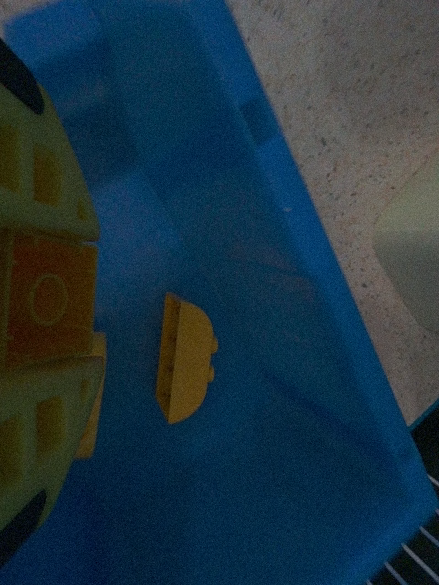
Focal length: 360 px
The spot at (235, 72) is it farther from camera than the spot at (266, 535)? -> no
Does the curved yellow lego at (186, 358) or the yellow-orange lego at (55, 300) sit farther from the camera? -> curved yellow lego
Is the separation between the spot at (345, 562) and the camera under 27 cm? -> yes
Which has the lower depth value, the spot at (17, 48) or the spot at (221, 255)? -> spot at (17, 48)
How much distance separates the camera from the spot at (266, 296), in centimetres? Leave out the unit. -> 15.2
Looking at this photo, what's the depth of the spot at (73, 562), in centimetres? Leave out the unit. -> 15.5
